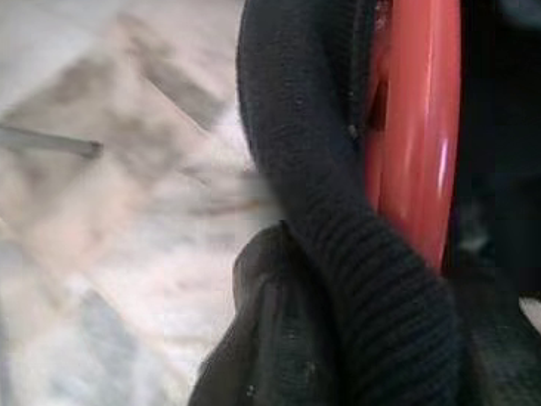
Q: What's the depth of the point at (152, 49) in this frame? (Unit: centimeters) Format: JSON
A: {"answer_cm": 109.7}
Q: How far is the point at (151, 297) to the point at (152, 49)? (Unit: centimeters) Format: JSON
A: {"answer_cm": 49.1}
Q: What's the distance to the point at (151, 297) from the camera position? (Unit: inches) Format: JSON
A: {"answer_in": 32.8}
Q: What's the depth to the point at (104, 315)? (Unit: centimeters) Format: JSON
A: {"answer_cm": 81.8}
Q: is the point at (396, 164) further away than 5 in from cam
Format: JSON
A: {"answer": false}
